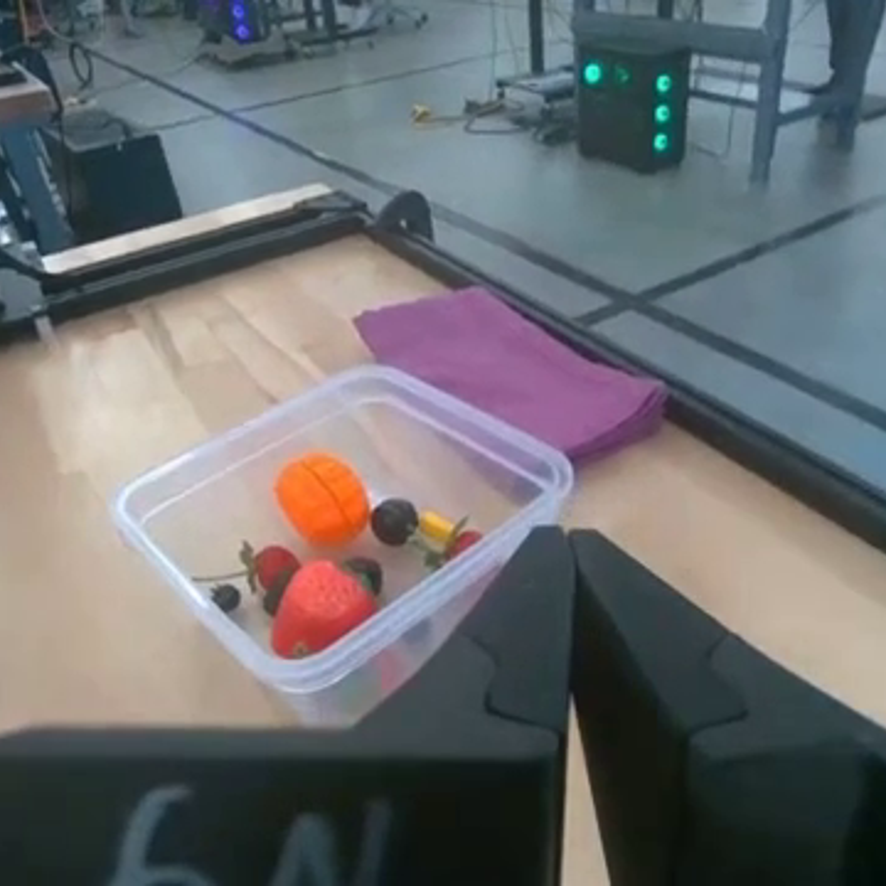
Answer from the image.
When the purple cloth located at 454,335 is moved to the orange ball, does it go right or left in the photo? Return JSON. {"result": "left"}
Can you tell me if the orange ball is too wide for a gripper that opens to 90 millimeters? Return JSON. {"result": false}
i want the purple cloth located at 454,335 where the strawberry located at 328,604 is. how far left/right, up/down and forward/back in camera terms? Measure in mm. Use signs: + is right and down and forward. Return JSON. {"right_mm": -42, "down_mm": 148, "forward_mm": -247}
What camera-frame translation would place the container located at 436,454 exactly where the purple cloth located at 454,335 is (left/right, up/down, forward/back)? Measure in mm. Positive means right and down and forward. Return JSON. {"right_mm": 2, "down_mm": -85, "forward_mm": 150}
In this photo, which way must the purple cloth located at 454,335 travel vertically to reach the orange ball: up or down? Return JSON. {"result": "down"}
